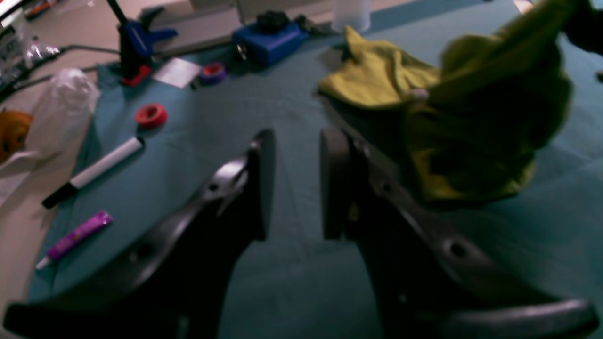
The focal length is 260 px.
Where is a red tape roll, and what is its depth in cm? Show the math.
Location: (150, 115)
Edges: (138, 124), (164, 108)
Size in the image = sqrt((164 - 138)^2 + (124 - 108)^2) = 31 px
Physical size: about 4.7 cm
Distance = focal length * physical size / size in the image = 260 * 4.7 / 31 = 39.4 cm
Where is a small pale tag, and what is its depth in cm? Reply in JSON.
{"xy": [419, 94], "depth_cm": 27.8}
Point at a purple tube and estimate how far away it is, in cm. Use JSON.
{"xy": [76, 238], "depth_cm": 29.4}
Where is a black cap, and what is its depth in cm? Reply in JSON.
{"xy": [59, 196], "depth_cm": 33.5}
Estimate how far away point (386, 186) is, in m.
0.084
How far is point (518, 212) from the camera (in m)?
0.262
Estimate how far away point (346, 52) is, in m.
0.488
